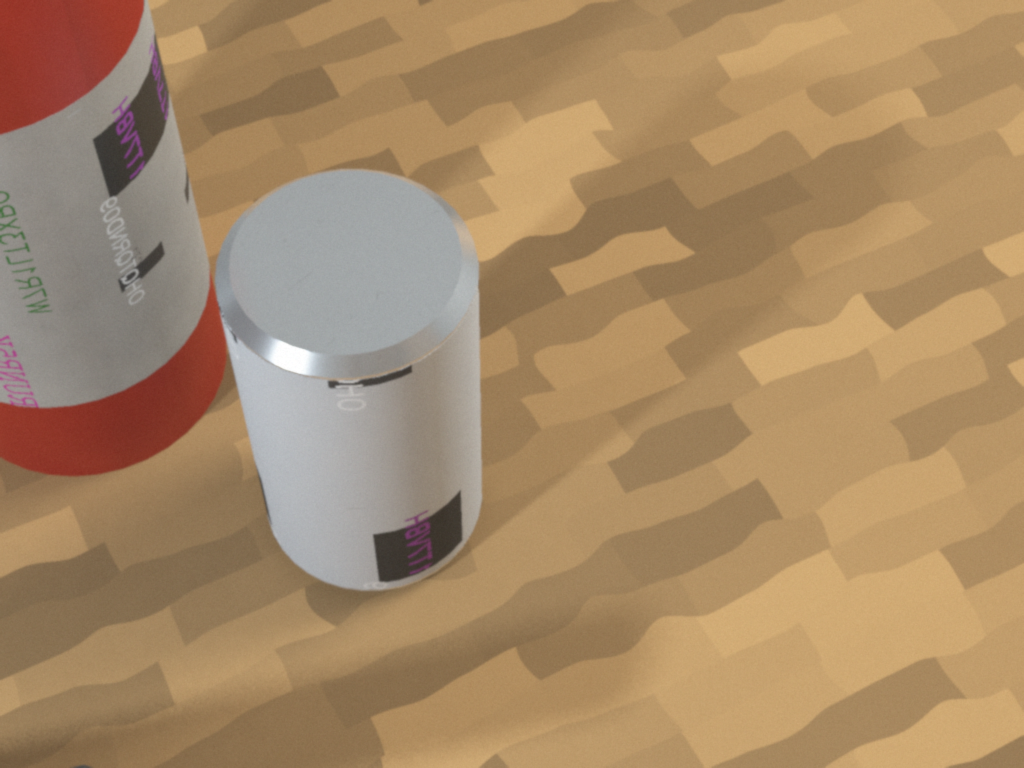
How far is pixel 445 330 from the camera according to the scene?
41.2 centimetres

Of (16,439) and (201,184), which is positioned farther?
(201,184)

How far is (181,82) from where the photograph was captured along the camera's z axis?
61.8 centimetres

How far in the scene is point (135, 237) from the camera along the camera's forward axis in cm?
45.4

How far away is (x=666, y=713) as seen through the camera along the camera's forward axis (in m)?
0.484

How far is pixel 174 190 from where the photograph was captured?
0.465 metres

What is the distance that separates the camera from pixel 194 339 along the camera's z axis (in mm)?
511

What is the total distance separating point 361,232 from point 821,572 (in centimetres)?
18.3

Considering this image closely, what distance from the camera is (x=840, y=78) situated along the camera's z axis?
24.47 inches

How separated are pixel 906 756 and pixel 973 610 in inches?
2.07

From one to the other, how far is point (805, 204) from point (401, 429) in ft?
0.717

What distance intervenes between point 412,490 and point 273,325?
0.236ft

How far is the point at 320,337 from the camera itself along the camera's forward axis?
0.406 meters

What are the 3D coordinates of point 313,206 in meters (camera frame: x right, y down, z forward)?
(-0.051, -0.045, 0.429)

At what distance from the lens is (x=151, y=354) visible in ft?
1.616

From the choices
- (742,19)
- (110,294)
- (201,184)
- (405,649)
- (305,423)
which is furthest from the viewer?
(742,19)

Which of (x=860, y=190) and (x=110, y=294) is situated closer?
(x=110, y=294)

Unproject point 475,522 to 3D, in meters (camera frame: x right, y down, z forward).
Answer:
(-0.011, 0.042, 0.511)

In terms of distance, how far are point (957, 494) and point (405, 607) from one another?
6.89 inches

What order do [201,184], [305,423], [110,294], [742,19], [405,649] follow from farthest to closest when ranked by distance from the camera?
[742,19], [201,184], [405,649], [110,294], [305,423]

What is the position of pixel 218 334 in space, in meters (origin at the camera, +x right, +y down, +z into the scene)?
(-0.093, -0.016, 0.535)

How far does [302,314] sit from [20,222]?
0.078 metres

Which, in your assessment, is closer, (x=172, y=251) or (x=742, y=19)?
(x=172, y=251)
